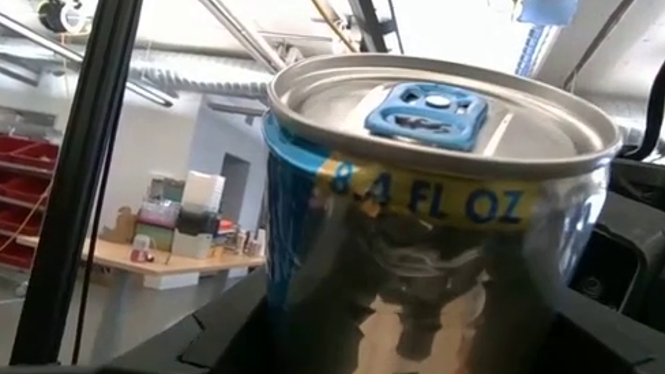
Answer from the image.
Is point [203, 255] more distant from the camera than 4 m? (Y/N)
Answer: N
What's farther from the viewpoint: point [213, 103] or point [547, 109]?
Answer: Looks like point [213, 103].
Tell me the distance from the camera to point [476, 75]. (in meters)
Answer: I'd estimate 0.09 m.
Please tell me the depth of point [156, 82] as seen from the camera. (in meters)
Answer: Estimated at 3.97 m.
What's the camera depth reading for point [15, 77] in meters?
Answer: Somewhere near 3.86 m.
please estimate depth for point [51, 63]
(in meters)
Answer: I'd estimate 3.86 m.
